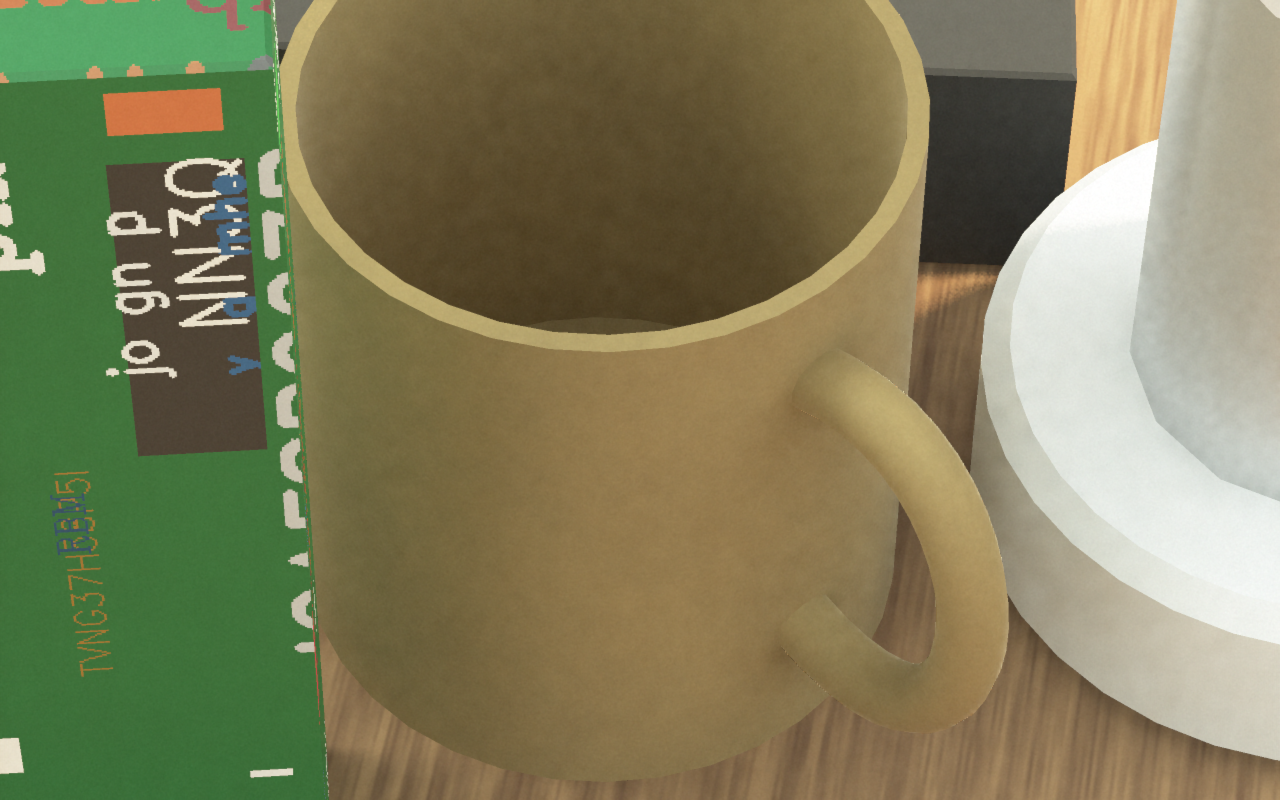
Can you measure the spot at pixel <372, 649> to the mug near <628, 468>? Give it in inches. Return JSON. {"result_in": 2.8}
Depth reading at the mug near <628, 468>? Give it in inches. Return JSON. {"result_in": 25.1}
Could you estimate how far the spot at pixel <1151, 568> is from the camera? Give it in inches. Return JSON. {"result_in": 26.7}
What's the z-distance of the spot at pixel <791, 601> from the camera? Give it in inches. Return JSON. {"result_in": 26.6}
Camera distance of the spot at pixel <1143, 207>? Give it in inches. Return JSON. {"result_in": 28.4}
